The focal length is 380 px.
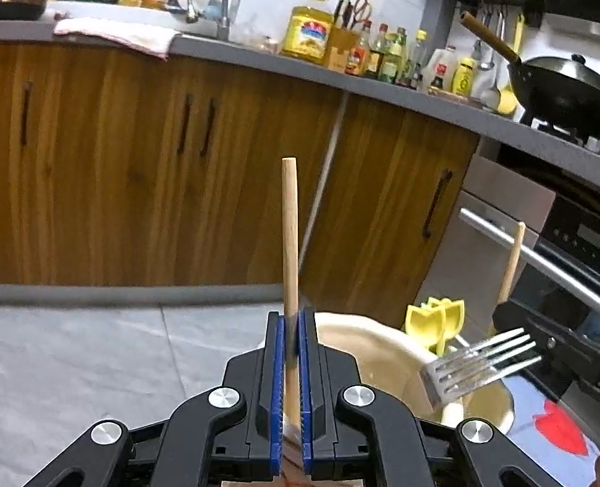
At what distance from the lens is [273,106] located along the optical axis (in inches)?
37.34

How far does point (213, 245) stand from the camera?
1.08 metres

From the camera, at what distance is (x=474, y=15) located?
114.0 centimetres

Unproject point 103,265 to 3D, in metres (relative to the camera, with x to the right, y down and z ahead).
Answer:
(-0.540, 0.063, 0.950)

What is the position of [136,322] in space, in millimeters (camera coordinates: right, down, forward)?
(-474, 234, 1023)

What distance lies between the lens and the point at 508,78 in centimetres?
107.3

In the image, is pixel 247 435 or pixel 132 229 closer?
pixel 247 435

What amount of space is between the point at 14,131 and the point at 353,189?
0.88 m

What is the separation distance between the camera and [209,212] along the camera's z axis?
1019 millimetres

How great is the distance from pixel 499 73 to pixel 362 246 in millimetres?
813

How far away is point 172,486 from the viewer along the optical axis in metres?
0.05

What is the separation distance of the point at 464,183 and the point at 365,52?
2.504 feet

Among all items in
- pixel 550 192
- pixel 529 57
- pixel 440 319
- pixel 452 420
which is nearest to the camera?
pixel 452 420

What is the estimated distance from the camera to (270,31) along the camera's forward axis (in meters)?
1.27

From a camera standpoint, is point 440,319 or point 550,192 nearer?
point 440,319

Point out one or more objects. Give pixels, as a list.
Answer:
- wooden-handled utensil (290, 217)

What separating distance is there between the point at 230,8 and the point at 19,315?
1252 mm

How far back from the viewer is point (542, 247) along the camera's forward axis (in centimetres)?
54.2
